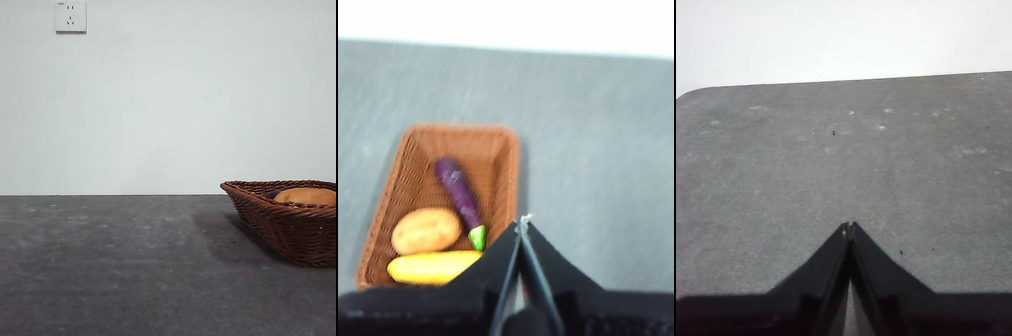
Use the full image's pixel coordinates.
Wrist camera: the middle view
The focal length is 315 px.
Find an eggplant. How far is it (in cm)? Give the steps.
Location: (460, 197)
Edges: (441, 157), (485, 244)
Size in the image = √((485 − 441)² + (244 − 157)²) = 97 px
Real size ≈ 15.7 cm
Depth = focal length × real size ÷ size in the image = 315 × 15.7 ÷ 97 = 51.0 cm
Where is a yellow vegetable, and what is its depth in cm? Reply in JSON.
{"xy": [432, 266], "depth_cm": 41.2}
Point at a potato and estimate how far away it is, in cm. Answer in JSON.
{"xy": [426, 230], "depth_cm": 42.2}
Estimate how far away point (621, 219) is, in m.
0.522
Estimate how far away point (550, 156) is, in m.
0.598
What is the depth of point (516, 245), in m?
0.108
